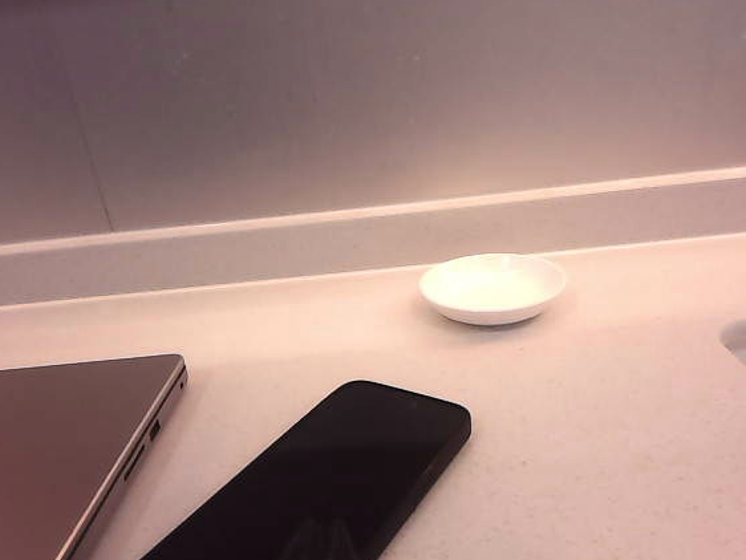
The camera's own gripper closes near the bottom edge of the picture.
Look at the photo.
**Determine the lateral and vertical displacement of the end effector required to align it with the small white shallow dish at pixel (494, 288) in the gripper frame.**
Right: 85 millimetres; down: 135 millimetres

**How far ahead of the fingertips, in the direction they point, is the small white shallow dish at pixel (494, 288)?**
327 millimetres

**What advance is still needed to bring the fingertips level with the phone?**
140 millimetres

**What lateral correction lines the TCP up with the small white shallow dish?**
Right: 85 millimetres

